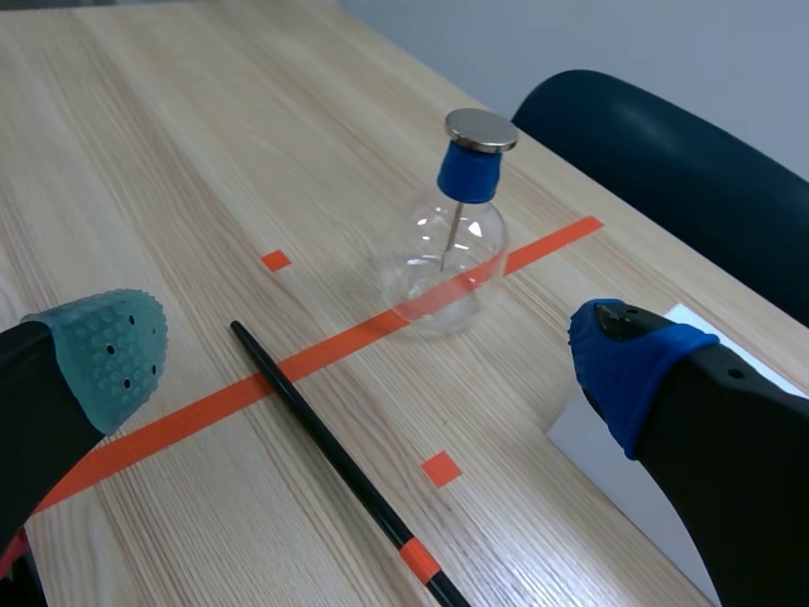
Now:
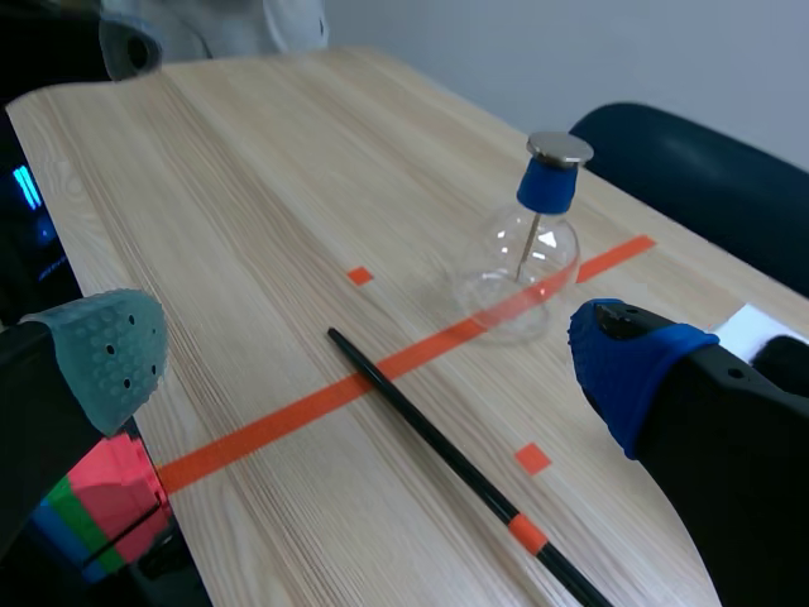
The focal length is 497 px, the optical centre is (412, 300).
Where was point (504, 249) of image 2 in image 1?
[426, 237]
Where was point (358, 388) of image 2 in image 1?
[258, 390]
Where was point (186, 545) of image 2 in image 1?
[38, 577]
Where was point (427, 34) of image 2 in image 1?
out of view
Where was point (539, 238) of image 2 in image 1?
[464, 225]
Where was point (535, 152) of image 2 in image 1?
[454, 135]
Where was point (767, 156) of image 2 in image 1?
[724, 134]
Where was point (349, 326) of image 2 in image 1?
[256, 319]
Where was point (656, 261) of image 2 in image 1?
[602, 245]
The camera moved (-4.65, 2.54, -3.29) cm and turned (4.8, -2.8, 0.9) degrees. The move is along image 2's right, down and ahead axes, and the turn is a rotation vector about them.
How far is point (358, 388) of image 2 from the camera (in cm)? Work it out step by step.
Same point in image 1: (258, 390)
Lens distortion: small
With the camera's turn undone = (258, 390) rotated by (-4.8, 2.8, -0.9) degrees = (283, 434)
Shift in x = 283 - 358 = -75 px
Pixels from centre = 283 - 412 = -129 px
Depth = (focal length * move right - pixels from centre * move ahead) / shift = (497 * (-4.65) - (-129) * (-3.29)) / (-75) = (-2311.05 - 424.41) / (-75) = -2735.46 / (-75) = 36.5 cm
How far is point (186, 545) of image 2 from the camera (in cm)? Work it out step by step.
Same point in image 1: (38, 577)
Lens distortion: small
With the camera's turn undone = (38, 577) rotated by (-4.8, 2.8, -0.9) degrees = (61, 629)
Shift in x = 61 - 186 = -125 px
Pixels from centre = 61 - 412 = -351 px
Depth = (focal length * move right - pixels from centre * move ahead) / shift = (497 * (-4.65) - (-351) * (-3.29)) / (-125) = (-2311.05 - 1154.79) / (-125) = -3465.84 / (-125) = 27.7 cm
